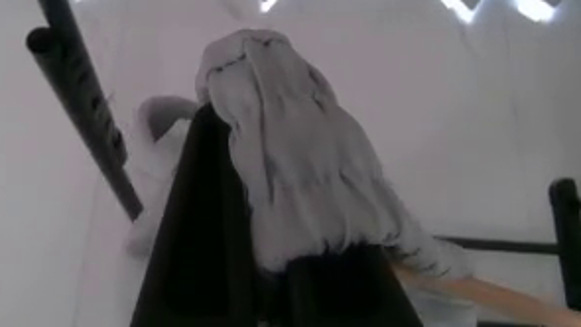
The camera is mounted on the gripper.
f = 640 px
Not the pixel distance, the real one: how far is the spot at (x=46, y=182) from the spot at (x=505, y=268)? 87 centimetres
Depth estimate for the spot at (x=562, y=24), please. 144 centimetres
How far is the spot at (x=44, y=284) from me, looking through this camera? 113 centimetres
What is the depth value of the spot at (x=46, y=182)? 120 centimetres
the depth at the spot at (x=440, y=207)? 126 centimetres
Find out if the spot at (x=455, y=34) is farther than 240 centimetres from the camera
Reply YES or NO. NO
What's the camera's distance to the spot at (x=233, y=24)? 135 centimetres
